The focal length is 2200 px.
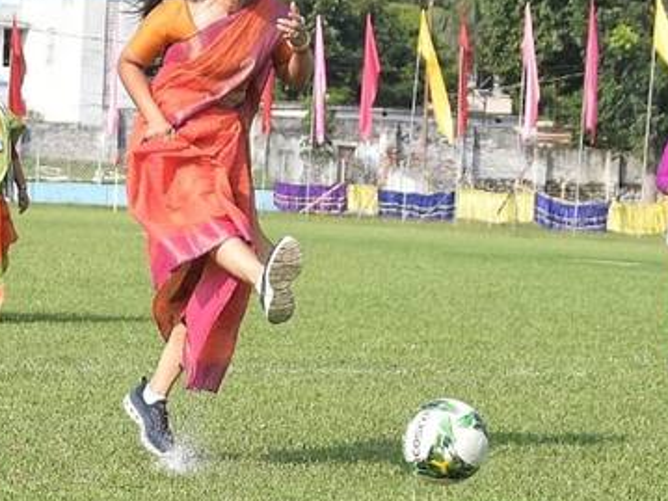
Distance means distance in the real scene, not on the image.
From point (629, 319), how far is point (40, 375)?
25.2ft

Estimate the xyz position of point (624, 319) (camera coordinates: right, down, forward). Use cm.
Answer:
(234, 56, 1779)

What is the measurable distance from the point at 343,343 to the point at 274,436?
5.09 metres

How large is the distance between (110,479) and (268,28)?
1812 mm

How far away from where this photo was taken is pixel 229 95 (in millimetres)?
8153

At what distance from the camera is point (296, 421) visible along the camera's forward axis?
31.1 feet

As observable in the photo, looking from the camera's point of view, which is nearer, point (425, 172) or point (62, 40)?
point (425, 172)

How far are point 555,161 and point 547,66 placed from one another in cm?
421

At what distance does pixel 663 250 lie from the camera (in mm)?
41202

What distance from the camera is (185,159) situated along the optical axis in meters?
8.11

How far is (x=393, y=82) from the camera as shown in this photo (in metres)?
78.6

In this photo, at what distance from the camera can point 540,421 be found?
9.82 m

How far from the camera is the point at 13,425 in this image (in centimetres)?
900

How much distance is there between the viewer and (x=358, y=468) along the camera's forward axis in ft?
26.2

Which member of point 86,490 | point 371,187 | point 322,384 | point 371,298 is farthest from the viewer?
point 371,187

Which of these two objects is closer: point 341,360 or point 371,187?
point 341,360

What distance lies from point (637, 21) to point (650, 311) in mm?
42245

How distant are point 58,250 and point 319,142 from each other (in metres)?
28.7

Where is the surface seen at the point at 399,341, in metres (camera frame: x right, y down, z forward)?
(0.43, 0.60, 14.42)

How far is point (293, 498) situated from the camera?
23.8 ft

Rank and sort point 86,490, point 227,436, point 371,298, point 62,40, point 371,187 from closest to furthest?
point 86,490, point 227,436, point 371,298, point 371,187, point 62,40

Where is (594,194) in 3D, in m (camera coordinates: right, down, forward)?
(7.96, -1.71, 67.31)

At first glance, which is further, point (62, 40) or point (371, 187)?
point (62, 40)
